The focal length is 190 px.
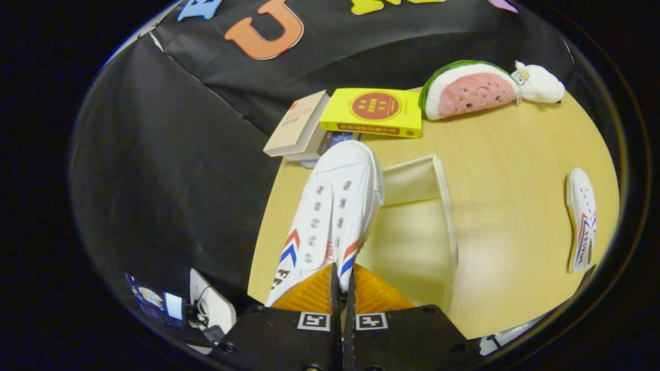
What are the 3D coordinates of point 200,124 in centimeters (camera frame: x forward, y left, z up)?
(68.3, 62.5, 31.9)

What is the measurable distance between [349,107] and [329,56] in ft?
1.067

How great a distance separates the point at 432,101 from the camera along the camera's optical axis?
14.13 inches

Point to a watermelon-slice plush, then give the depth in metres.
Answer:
[469,89], 0.288 metres

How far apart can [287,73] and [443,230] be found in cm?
81.7

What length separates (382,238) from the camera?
0.340 m

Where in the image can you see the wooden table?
(512, 141)

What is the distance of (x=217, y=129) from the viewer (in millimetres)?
757

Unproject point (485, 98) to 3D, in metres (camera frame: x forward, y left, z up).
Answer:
(0.285, -0.370, 0.242)

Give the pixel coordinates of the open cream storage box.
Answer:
(445, 199)

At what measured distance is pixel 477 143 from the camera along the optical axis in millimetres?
316

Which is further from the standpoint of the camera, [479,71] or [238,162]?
[238,162]

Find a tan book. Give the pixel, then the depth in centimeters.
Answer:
(297, 123), 53.5 centimeters

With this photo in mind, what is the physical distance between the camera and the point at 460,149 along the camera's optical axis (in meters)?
0.339

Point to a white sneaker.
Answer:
(332, 211)

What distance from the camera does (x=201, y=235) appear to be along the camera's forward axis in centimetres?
68.4

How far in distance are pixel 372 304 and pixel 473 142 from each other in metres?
0.428

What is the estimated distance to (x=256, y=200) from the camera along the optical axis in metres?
0.932

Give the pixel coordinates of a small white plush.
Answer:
(537, 84)

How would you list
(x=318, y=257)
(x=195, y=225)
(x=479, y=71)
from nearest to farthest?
1. (x=318, y=257)
2. (x=479, y=71)
3. (x=195, y=225)

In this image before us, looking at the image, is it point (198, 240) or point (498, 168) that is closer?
point (498, 168)

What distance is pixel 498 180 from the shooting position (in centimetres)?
25.6

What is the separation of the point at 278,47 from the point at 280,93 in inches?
10.15
